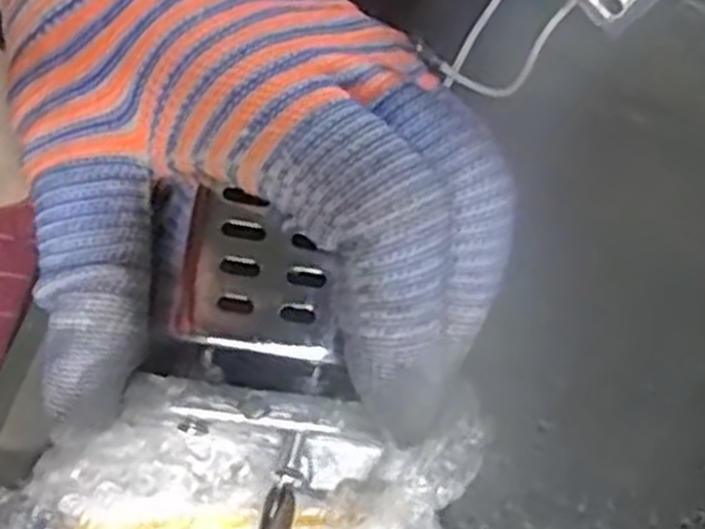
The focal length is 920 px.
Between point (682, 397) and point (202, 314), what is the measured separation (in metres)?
0.120

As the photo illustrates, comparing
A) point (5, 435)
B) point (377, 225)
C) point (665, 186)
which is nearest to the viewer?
point (377, 225)

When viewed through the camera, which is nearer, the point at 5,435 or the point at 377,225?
the point at 377,225

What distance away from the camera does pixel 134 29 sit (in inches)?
6.96

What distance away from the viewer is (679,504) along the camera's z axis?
0.215 meters

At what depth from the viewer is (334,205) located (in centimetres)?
16.0

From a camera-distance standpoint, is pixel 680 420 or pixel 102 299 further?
pixel 680 420

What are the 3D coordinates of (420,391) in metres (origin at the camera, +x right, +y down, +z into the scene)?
(0.012, 0.023, 0.170)

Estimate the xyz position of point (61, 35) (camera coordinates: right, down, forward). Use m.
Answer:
(-0.059, -0.046, 0.184)

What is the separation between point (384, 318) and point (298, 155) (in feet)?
0.107

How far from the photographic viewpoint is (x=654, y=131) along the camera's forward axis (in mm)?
247

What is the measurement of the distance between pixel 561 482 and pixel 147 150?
12.0 cm

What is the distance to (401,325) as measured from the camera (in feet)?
0.539

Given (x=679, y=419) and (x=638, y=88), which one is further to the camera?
(x=638, y=88)

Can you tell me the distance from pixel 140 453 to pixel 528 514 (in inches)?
3.54

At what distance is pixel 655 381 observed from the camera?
0.225 metres

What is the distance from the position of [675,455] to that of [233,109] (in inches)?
5.22

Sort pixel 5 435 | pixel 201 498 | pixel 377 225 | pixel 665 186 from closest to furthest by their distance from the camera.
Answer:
pixel 377 225
pixel 201 498
pixel 5 435
pixel 665 186

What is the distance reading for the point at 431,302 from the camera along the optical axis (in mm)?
167

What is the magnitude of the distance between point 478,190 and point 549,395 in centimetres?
6.7

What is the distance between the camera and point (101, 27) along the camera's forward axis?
0.589 feet

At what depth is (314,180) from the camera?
161 mm

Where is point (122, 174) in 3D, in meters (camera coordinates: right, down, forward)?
(-0.046, -0.018, 0.183)
